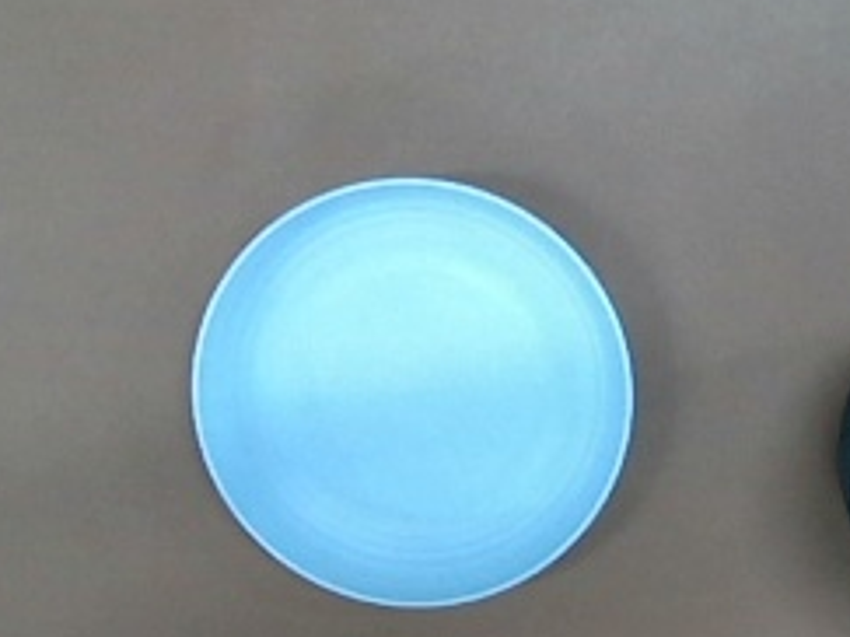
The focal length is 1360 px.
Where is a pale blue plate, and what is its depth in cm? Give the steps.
Location: (414, 397)
Edges: (194, 392), (631, 392)
Size in the image = 631 − 194 = 437 px
True size ≈ 19.8 cm
Depth = focal length × true size ÷ size in the image = 1360 × 19.8 ÷ 437 = 61.6 cm
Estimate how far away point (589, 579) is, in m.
0.65
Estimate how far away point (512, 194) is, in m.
0.61
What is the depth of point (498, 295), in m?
0.62
